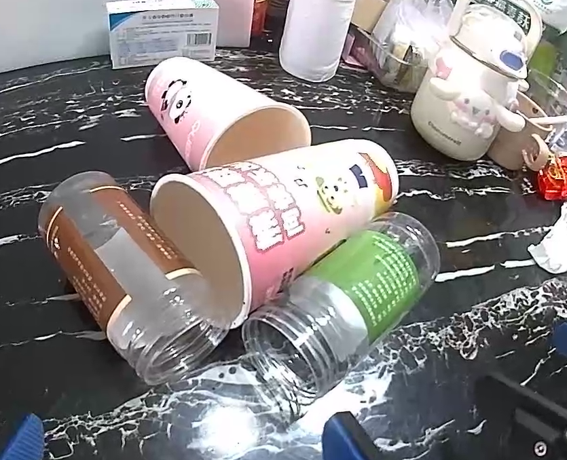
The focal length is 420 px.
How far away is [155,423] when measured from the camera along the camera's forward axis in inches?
7.78

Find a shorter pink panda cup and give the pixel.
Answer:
[218,112]

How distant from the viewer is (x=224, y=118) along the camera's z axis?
0.254 m

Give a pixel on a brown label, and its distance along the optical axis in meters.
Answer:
(90, 264), 0.193 meters

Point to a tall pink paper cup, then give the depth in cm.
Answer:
[280, 221], 21.0 cm

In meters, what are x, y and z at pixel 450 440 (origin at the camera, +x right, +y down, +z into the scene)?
(0.117, 0.128, 0.232)

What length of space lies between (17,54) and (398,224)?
446 mm

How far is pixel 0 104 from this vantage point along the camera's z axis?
35.1 centimetres

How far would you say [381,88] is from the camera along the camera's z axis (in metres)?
0.512

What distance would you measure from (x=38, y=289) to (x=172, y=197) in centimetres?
11.2

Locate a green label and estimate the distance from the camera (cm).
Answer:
[377,281], 22.1 cm

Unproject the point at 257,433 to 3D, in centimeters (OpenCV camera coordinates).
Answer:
(-1.1, 11.0, 20.9)

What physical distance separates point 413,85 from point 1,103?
477 millimetres

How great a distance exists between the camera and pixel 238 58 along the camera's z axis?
48.5 centimetres

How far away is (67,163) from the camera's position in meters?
0.310

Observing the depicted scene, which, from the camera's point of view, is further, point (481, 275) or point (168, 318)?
point (481, 275)

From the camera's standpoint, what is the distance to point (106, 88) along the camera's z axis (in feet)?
1.288

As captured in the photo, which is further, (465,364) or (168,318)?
(465,364)

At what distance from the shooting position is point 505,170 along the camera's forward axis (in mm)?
466

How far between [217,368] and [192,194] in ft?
0.332

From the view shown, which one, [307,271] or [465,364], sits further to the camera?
[465,364]
